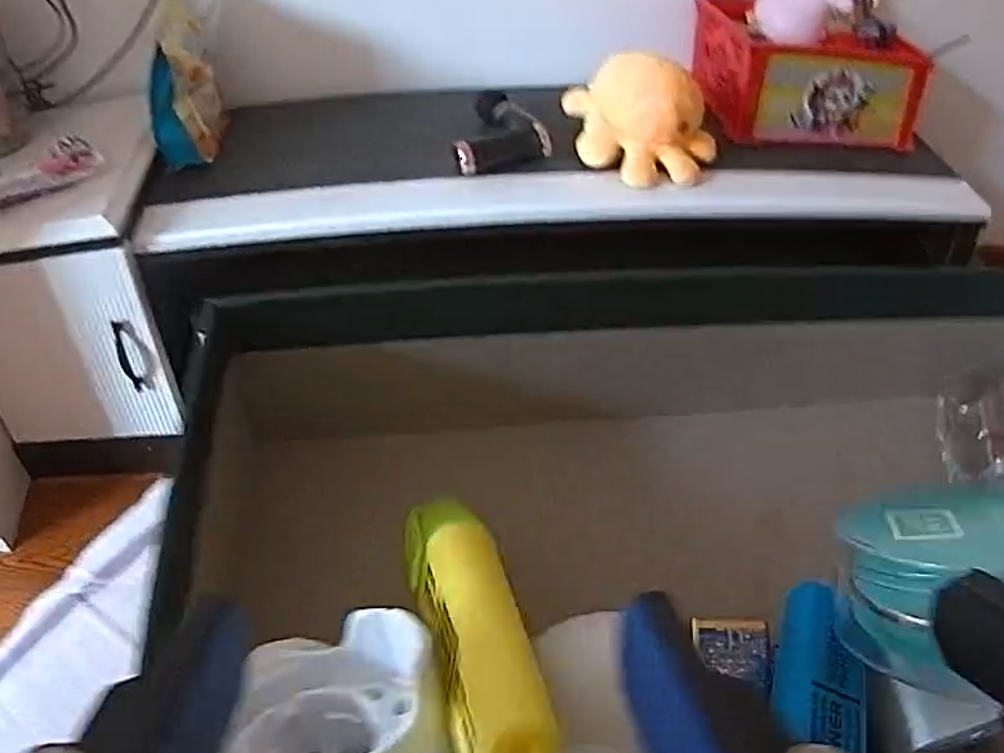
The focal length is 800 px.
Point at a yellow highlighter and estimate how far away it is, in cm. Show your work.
Location: (479, 655)
Opposite edges: (442, 677), (533, 652)
Size in pixels = √((533 - 442)² + (677 - 652)²) = 94 px
Actual size ≈ 1.8 cm
Distance from the camera = focal length × actual size / size in pixels = 800 × 1.8 / 94 = 15.3 cm
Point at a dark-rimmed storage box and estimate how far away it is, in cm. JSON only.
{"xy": [612, 310], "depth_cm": 21.8}
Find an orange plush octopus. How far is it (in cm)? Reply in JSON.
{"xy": [638, 119], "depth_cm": 91.4}
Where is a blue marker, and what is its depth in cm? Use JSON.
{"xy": [816, 686], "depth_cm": 15.0}
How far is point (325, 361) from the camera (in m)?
0.22
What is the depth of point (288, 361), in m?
0.22
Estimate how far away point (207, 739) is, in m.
0.09
